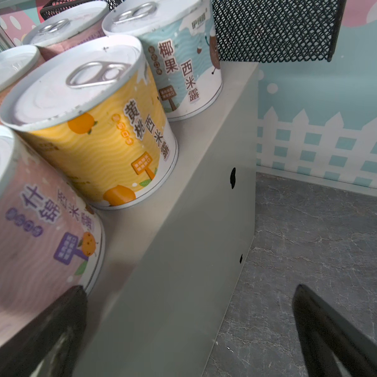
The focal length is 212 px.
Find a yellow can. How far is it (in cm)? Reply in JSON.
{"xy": [101, 137], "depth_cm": 9.5}
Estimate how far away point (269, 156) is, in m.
0.548
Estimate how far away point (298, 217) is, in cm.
45.6
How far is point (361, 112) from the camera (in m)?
0.375
